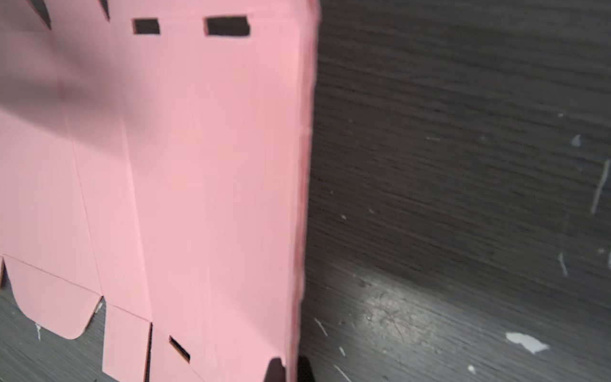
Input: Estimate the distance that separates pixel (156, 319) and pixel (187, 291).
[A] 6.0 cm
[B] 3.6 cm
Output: B
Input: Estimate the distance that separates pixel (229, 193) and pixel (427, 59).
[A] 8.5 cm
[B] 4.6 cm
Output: A
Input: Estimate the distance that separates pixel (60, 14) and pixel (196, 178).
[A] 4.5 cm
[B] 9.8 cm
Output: B
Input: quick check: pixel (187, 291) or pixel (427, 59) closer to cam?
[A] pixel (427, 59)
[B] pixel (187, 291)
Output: A
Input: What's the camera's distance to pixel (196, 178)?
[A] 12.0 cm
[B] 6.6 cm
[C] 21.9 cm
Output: A
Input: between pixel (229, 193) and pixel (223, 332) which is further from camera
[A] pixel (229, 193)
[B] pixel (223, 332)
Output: B
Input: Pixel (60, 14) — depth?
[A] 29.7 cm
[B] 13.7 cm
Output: B
